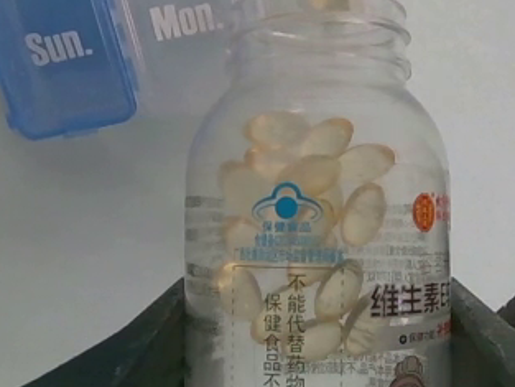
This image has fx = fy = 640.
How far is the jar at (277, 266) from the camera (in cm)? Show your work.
Actual span ≈ 4.7 cm
Endpoints: (186, 266), (448, 266)
Span in the image = 448 − 186 = 262 px
Distance = focal length × actual span / span in the image = 640 × 4.7 / 262 = 11.5 cm
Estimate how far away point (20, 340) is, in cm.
18.2
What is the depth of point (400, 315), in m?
0.108
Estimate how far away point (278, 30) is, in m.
0.113
